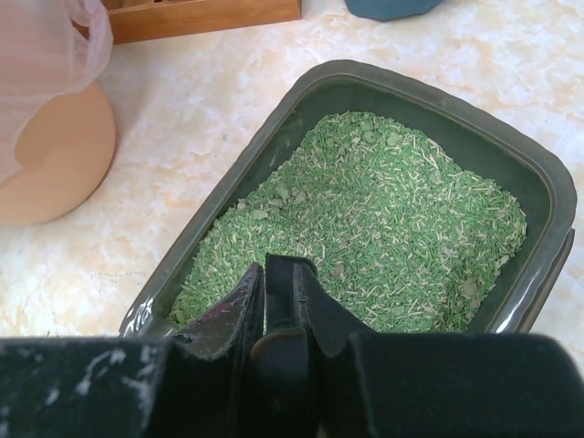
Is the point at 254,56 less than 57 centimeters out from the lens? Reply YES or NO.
YES
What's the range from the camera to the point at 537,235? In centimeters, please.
roughly 27.0 centimeters
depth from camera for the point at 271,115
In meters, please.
roughly 0.287 meters
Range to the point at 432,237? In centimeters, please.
roughly 32.7 centimeters
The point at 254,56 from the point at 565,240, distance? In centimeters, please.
roughly 37.1 centimeters
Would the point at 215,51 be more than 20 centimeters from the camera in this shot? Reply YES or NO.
YES
